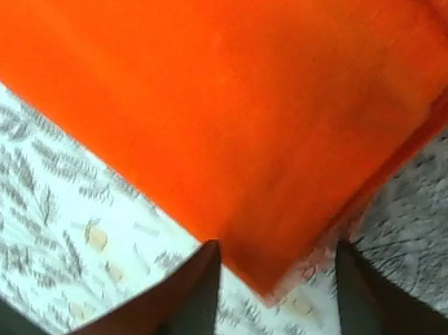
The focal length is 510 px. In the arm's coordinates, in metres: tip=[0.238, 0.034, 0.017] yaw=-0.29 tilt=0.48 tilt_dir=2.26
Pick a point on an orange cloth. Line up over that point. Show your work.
Orange cloth: at (253, 36)
Going straight down, the gripper lands at: (288, 231)
Gap right in the image ≈ -0.011 m
Gap up in the image ≈ 0.059 m
Image right, in the arm's axes = (cos(yaw), sin(yaw)) = (cos(-0.29), sin(-0.29)) = (0.958, -0.286)
Image up, in the arm's axes = (-sin(yaw), cos(yaw)) = (0.286, 0.958)
Move = gap right × image right + gap up × image up = -0.011 × (0.958, -0.286) + 0.059 × (0.286, 0.958) = (0.006, 0.060) m
New position = tip + move = (0.238, 0.034) + (0.006, 0.060) = (0.244, 0.094) m
Length of the move = √(0.006² + 0.060²) = 0.060 m
Lined up before moving (within 0.02 m)? 0.060 ≥ 0.02, so no
